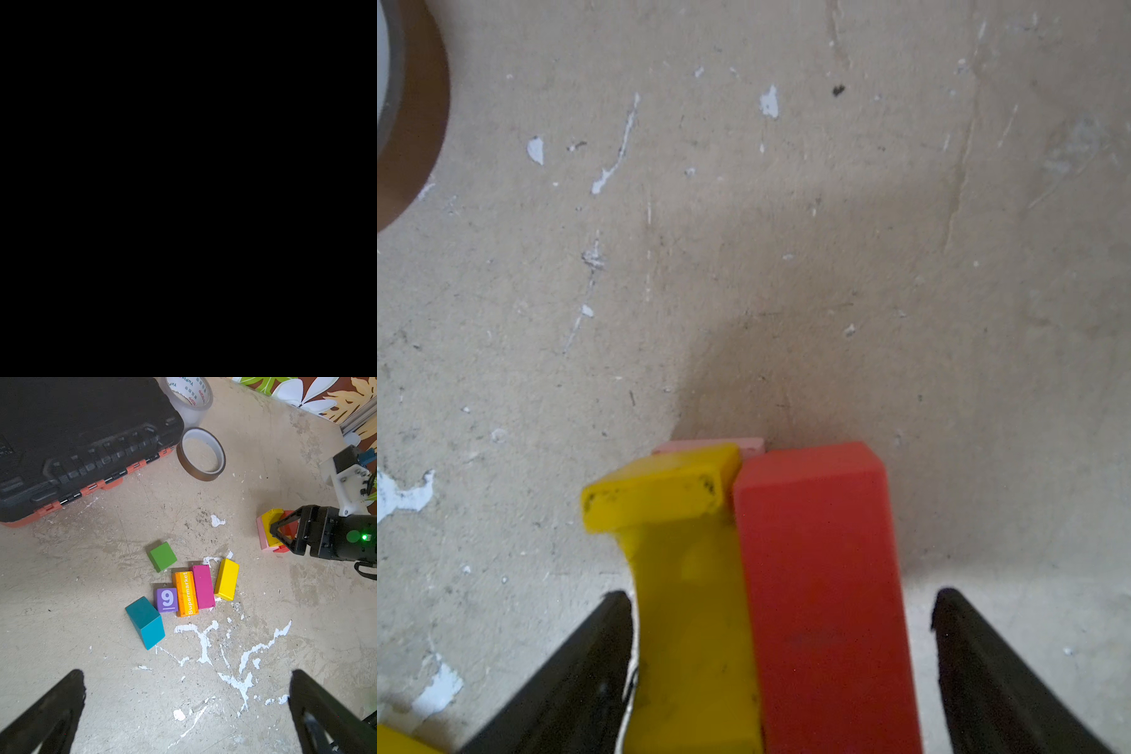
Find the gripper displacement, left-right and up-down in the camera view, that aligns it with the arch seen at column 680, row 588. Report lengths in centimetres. 1.9 left and 1.2 up
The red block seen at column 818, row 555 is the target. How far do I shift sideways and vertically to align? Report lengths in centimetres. 0.8 right and 2.4 up
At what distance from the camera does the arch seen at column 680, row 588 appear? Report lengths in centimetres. 8.7
